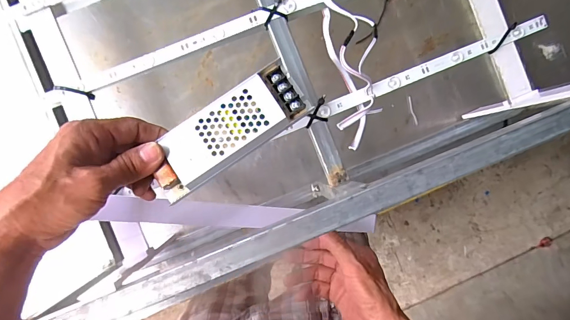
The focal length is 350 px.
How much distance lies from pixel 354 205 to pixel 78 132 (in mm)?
212

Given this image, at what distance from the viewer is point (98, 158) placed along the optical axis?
26.6 cm

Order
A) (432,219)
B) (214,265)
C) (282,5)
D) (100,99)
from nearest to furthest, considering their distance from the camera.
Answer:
(214,265) → (282,5) → (100,99) → (432,219)

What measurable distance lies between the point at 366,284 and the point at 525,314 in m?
1.266

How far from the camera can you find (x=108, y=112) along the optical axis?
0.446m

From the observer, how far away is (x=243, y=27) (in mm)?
353

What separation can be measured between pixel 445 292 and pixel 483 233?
0.821 feet

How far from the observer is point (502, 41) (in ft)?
1.245

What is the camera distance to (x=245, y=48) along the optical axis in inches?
18.37

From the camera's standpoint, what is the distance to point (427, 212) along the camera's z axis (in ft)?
4.056

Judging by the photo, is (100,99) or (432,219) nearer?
(100,99)

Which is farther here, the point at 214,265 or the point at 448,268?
the point at 448,268

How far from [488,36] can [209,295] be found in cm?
56.1

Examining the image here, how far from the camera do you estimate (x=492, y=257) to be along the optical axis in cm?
127.4

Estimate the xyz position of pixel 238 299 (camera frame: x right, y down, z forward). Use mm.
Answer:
(-80, 243, 608)

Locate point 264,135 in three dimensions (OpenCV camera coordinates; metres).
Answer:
(-0.017, -0.021, 0.290)

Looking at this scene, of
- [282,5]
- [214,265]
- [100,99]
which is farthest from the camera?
[100,99]

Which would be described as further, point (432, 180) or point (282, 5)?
point (282, 5)

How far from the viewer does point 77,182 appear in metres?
0.238

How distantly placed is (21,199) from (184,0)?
341mm

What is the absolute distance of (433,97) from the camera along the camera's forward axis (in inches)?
19.07

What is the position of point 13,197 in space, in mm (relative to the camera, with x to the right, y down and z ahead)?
(-176, 25, 224)

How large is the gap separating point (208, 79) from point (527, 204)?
1.264 meters
